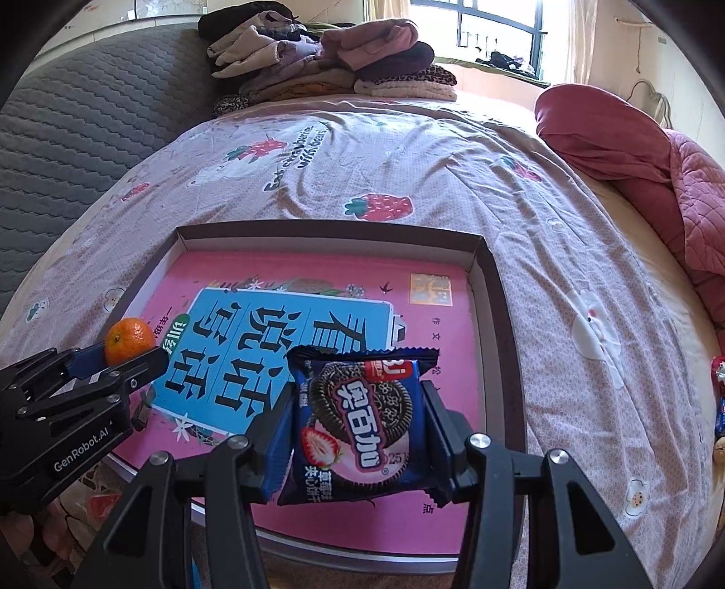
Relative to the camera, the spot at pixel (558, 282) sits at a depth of 210mm.
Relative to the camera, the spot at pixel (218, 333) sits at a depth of 188mm.
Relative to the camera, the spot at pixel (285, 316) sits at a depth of 195mm.
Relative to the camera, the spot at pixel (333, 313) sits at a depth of 196mm.
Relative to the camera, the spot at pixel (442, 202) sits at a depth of 285mm.
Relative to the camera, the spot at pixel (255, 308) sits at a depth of 201mm.
